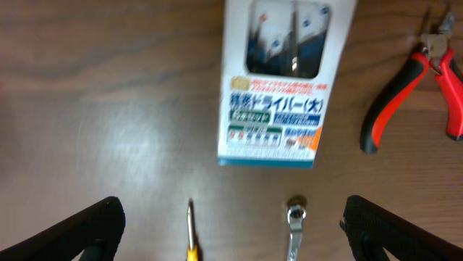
The lateral move that lines the hand up with the metal wrench at (296, 211) is 65 mm to the right.
The remaining forward travel before the fingers are even with the metal wrench at (296, 211) is 102 mm.
